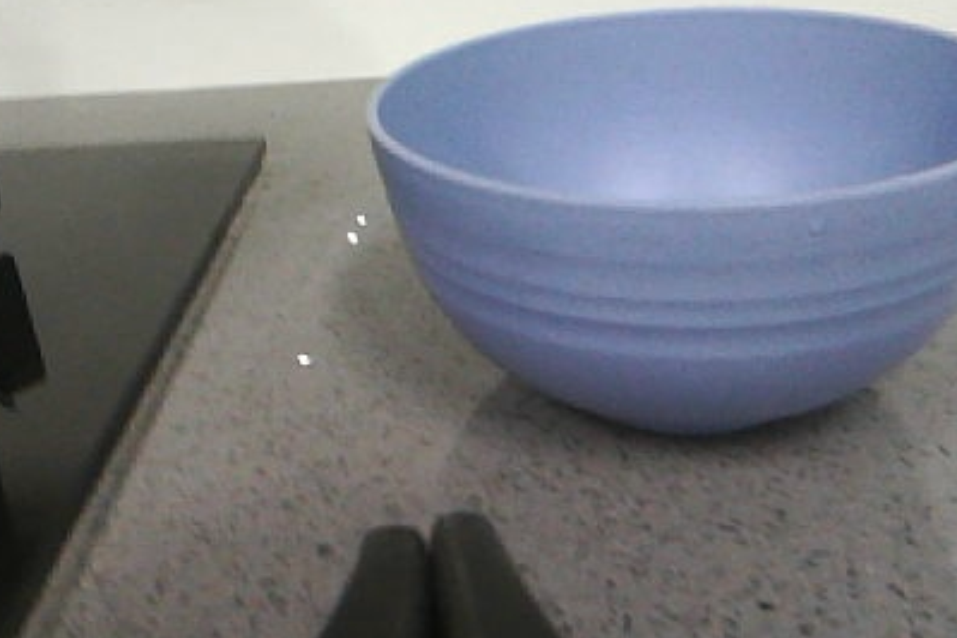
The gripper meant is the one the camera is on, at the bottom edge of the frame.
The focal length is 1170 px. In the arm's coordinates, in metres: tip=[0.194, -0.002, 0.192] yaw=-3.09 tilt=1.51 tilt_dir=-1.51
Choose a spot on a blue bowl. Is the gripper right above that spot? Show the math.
Blue bowl: pixel (713, 207)
Going straight down, the gripper lands: below the picture
Gap right in the picture: about 0.050 m
Gap up in the picture: about 0.099 m
Picture right, in the arm's axes = (cos(yaw), sin(yaw)) = (cos(-3.09), sin(-3.09)) = (-0.999, -0.052)
Picture up, in the arm's axes = (-sin(yaw), cos(yaw)) = (0.052, -0.999)
Move = gap right * picture right + gap up * picture up = 0.050 * (-0.999, -0.052) + 0.099 * (0.052, -0.999) = (-0.045, -0.102) m
New position = tip + move = (0.194, -0.002) + (-0.045, -0.102) = (0.149, -0.104) m
Length of the move = sqrt((-0.045)^2 + (-0.102)^2) = 0.111 m
Lined up (within 0.02 m)? 0.111 >= 0.02, so no
